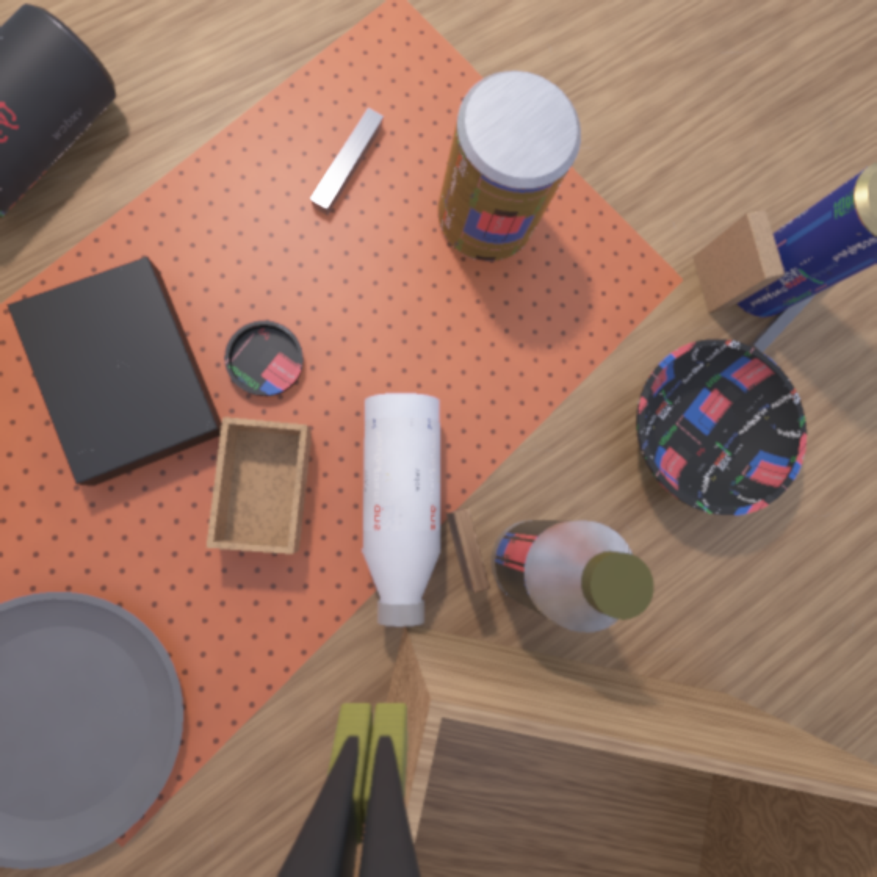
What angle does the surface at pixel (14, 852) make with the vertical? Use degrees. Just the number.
60
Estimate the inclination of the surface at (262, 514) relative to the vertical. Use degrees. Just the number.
90
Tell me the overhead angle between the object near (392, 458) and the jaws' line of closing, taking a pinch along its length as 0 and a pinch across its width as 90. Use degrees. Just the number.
89
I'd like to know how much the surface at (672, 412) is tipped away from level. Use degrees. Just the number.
0
